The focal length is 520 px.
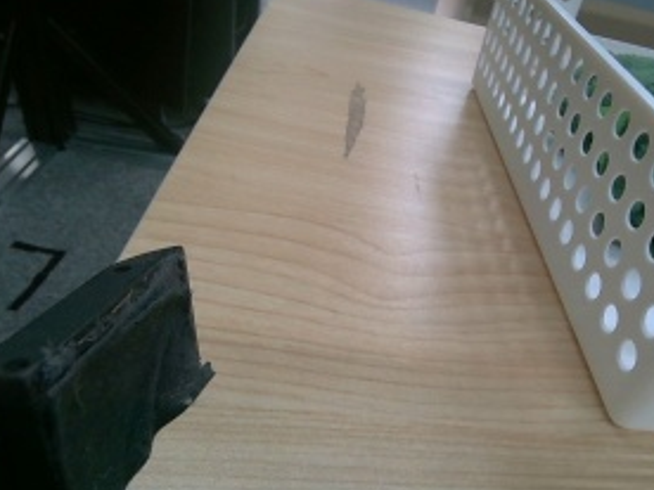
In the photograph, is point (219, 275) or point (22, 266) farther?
point (22, 266)

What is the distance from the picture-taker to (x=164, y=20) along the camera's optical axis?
118.3 centimetres

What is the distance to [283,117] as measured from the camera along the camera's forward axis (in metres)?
0.27

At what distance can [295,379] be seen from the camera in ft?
0.49

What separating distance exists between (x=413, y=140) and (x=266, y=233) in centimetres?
11.4

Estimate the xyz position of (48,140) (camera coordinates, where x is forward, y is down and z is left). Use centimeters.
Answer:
(127.6, -23.8, 63.1)

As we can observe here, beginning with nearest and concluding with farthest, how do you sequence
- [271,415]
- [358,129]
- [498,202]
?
[271,415]
[498,202]
[358,129]

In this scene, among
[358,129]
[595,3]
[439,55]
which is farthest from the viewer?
[439,55]

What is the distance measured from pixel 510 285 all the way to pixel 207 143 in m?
0.15

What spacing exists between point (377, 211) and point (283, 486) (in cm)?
12.3

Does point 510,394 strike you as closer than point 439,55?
Yes

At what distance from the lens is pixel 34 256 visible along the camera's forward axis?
3.284 ft

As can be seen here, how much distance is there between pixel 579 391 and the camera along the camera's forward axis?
0.522 feet

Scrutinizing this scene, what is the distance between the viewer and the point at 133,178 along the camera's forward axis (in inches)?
48.29

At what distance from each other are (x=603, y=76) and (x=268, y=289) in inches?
5.46

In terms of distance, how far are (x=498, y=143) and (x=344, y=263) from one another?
0.461 feet

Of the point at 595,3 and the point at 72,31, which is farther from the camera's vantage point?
the point at 72,31

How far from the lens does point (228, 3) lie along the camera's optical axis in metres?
1.25

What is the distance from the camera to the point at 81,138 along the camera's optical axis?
51.92 inches

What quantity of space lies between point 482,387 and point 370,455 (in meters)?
0.04

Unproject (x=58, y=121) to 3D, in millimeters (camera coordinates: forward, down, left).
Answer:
(1261, -279, 603)

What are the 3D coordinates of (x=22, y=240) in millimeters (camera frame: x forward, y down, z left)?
(1032, -8, 558)

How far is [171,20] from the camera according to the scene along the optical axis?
1.18m
